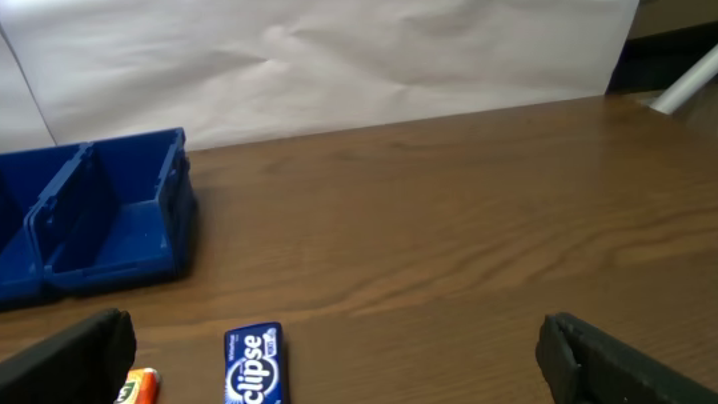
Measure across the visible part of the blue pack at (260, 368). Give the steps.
Real size ≈ 3.6 cm
Endpoints: (225, 368), (284, 368)
Size in the image = 284 − 225 = 59 px
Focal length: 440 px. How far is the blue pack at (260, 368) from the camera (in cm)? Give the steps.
Depth = focal length × real size / size in the image = 440 × 3.6 / 59 = 26.8 cm
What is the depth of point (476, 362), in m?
0.28
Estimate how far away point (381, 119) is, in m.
0.64
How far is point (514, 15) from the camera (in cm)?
58.8
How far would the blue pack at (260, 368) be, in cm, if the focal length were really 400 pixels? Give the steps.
Depth = focal length × real size / size in the image = 400 × 3.6 / 59 = 24.4 cm
